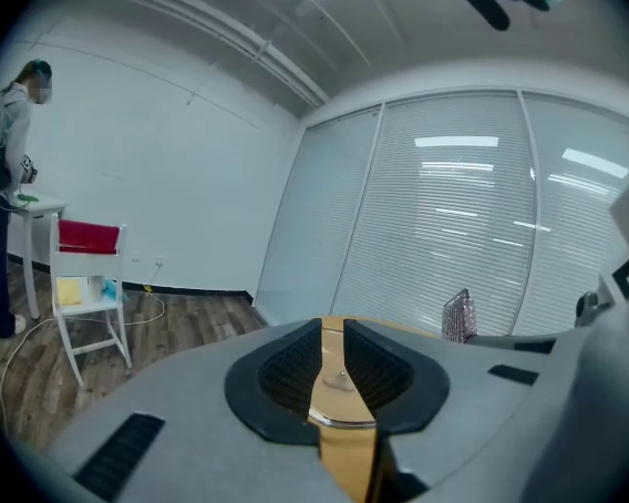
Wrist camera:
Input: How much distance separates the camera from pixel (x=253, y=239), in feet? Just the number.
Output: 6.4
Input: What distance is pixel (x=229, y=312) from the camera at, in feet? Just the number.
Output: 5.5
Input: For this image, determine the depth of pixel (x=294, y=280). In feet, please. Just the number.
Output: 5.0
